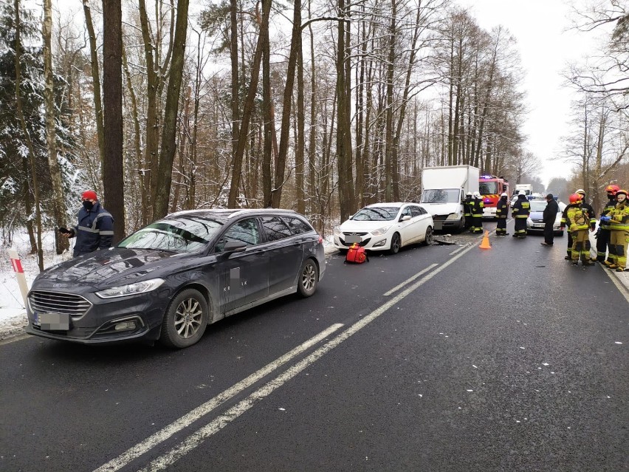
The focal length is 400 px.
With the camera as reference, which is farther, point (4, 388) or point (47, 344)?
point (47, 344)

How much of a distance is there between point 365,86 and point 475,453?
78.1 feet

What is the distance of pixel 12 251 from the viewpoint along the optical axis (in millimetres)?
6062

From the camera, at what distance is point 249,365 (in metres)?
4.20

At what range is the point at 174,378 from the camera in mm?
3891

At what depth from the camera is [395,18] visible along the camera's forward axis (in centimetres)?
1407

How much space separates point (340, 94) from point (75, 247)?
1351cm

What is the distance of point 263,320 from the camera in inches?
228

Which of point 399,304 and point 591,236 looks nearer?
point 399,304

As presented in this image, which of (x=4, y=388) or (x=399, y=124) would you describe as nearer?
(x=4, y=388)

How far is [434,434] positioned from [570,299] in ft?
17.4

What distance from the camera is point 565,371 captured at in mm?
4027

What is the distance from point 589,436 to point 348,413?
174 cm

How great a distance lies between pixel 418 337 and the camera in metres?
5.02

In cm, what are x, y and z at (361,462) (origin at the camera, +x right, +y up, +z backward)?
(31, -148, -264)

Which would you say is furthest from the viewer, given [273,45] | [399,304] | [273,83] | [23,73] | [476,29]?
[476,29]

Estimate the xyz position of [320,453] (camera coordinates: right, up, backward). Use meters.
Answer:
(0.04, -1.47, -2.72)

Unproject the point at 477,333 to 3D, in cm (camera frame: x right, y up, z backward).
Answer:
(209, -125, -518)

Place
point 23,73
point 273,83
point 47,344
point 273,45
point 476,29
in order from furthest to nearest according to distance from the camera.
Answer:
point 476,29 → point 273,83 → point 273,45 → point 23,73 → point 47,344

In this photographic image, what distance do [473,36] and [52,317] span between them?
35.1 meters

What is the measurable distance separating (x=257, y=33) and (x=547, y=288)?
15.2 meters

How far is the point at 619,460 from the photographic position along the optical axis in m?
2.64

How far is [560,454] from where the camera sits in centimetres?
271
